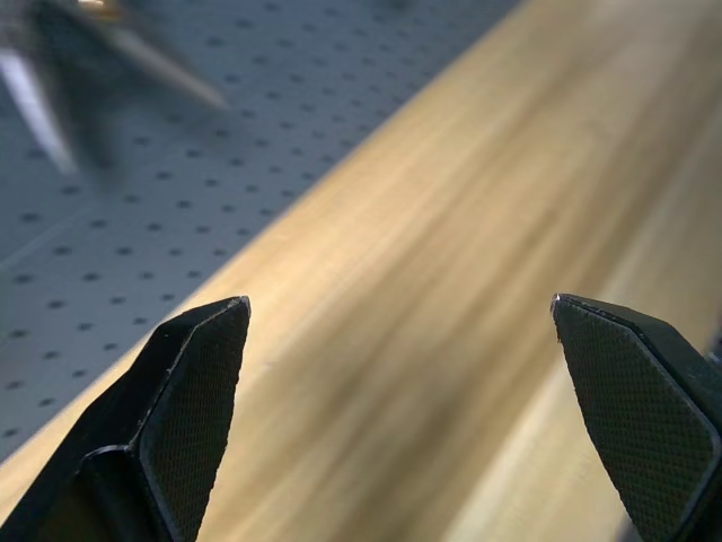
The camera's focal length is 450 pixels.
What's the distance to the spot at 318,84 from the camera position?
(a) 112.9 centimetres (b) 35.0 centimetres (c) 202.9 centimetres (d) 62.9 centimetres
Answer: b
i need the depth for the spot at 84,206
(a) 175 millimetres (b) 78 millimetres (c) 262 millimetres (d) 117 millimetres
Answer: c
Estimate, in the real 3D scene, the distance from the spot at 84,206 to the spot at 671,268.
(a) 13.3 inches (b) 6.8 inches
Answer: a
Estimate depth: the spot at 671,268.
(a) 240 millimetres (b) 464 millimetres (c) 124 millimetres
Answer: a
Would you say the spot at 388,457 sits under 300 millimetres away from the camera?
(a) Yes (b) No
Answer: a
